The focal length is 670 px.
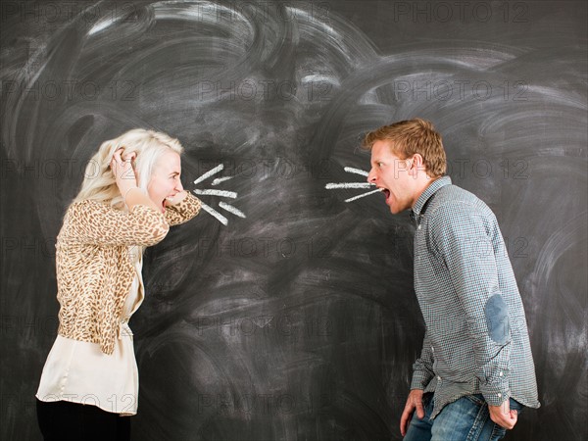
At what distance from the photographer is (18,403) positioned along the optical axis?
104 inches

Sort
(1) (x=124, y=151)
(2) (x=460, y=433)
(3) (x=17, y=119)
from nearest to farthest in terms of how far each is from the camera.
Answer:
1. (2) (x=460, y=433)
2. (1) (x=124, y=151)
3. (3) (x=17, y=119)

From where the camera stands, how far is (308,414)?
2.58 meters

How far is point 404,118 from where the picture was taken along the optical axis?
2604 millimetres

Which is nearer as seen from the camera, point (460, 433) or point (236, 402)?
point (460, 433)

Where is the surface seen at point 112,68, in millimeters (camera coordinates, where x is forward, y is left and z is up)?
(2686, 729, 611)

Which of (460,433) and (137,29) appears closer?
(460,433)

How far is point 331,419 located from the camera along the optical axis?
2.58 meters

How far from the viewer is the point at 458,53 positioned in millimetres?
2602

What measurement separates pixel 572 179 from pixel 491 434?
1.15 meters

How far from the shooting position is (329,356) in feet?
8.50

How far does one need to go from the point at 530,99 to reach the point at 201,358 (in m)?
1.62

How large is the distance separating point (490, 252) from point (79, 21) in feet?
6.14

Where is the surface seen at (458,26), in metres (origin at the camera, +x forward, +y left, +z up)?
(2.61, -0.64, 0.75)

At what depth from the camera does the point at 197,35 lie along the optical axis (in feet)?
8.72

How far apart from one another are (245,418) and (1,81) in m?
1.67

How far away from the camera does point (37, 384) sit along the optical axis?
8.70 ft

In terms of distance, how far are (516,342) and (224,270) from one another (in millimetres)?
1179

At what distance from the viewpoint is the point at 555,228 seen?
8.39ft

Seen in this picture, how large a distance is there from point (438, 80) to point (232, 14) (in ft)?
2.79

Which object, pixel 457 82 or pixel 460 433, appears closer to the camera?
pixel 460 433

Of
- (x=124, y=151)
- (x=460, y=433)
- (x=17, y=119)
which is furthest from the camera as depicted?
(x=17, y=119)

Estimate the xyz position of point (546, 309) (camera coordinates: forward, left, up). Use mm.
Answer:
(2551, -962, -338)
